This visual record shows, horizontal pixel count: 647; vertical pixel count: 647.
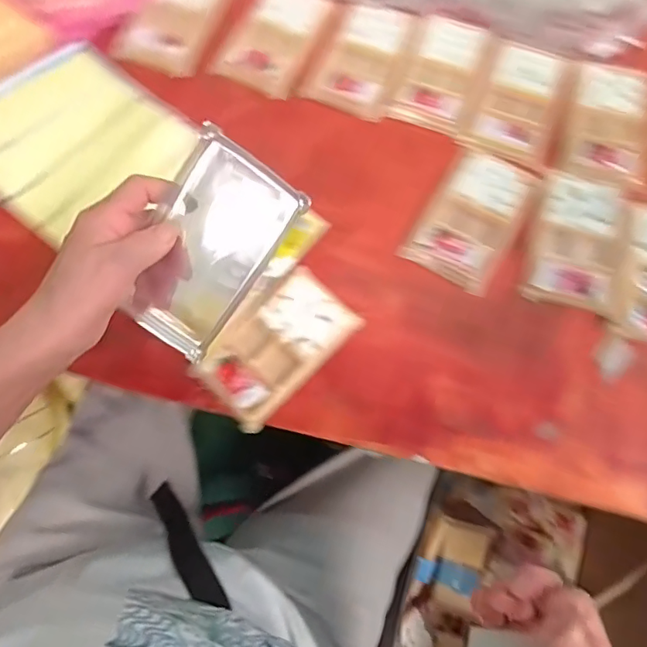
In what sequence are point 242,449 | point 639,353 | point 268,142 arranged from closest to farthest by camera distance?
1. point 639,353
2. point 268,142
3. point 242,449

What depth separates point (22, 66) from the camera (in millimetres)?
498

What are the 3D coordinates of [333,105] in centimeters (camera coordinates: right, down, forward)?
(1.0, -22.5, 51.0)

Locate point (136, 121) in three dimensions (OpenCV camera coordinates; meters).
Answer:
(-0.193, -0.209, 0.509)

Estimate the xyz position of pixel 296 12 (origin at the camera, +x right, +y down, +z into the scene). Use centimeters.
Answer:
(-2.9, -33.9, 53.9)

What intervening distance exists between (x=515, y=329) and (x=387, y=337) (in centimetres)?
11.7

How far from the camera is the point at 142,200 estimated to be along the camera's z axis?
12.71 inches

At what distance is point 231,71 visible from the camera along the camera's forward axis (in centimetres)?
52.4

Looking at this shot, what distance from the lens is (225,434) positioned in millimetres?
1064

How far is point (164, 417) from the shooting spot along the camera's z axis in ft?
2.057

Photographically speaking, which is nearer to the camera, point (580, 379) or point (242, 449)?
point (580, 379)

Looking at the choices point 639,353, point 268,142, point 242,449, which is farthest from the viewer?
point 242,449

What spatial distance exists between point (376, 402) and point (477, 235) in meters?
0.184

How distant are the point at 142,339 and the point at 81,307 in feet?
0.492

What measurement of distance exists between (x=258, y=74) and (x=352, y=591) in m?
0.553

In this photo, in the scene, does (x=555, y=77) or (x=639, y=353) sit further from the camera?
(x=555, y=77)

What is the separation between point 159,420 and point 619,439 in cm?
50.1

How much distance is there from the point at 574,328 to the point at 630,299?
0.177 feet

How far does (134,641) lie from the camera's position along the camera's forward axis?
0.727ft

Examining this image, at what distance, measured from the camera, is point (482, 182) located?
479mm

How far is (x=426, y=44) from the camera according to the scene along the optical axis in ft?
1.713

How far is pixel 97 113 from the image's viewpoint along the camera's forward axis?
0.503 m
